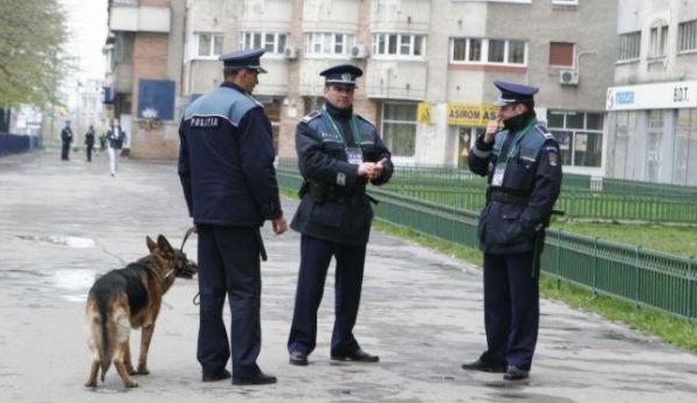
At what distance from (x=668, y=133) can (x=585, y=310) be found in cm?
4783

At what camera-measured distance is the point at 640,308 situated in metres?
17.6

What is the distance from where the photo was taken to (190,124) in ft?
35.3

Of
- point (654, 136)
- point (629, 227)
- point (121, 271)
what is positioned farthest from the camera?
point (654, 136)

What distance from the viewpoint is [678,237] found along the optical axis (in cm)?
3550

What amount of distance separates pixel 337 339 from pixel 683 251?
62.2ft

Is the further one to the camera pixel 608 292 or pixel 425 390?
pixel 608 292

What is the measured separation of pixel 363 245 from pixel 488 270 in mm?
891

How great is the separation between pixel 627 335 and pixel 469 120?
6117 centimetres

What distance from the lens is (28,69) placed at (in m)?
73.3

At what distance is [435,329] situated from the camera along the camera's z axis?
49.0 ft

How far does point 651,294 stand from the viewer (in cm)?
1720

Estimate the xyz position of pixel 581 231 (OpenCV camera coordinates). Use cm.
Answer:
(483, 63, 3559)

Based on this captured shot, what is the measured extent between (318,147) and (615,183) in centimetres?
4189

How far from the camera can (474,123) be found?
76246 millimetres

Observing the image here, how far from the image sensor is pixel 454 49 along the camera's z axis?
77.7m

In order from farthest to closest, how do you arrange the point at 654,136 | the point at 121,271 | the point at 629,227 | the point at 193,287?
1. the point at 654,136
2. the point at 629,227
3. the point at 193,287
4. the point at 121,271

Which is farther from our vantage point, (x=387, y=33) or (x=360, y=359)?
(x=387, y=33)

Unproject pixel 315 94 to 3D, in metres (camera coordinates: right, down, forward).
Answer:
(-1.54, -4.96, 79.25)

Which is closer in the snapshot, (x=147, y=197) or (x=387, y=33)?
(x=147, y=197)

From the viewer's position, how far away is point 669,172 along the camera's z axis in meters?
63.6

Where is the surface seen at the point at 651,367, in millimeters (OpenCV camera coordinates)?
(2288, 1252, 12952)

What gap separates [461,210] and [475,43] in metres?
50.8
